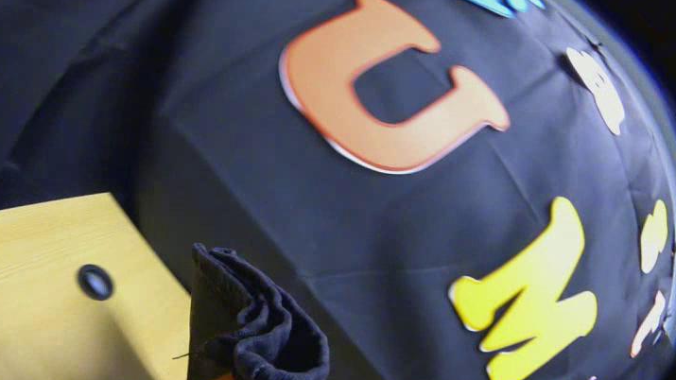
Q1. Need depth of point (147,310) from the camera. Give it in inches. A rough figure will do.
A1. 12

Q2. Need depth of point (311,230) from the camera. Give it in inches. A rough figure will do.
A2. 15

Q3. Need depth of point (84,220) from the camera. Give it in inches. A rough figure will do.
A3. 12

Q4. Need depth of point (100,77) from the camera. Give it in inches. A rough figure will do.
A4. 14

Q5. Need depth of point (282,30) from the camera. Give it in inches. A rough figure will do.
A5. 14

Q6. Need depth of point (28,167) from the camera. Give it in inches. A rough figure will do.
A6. 13

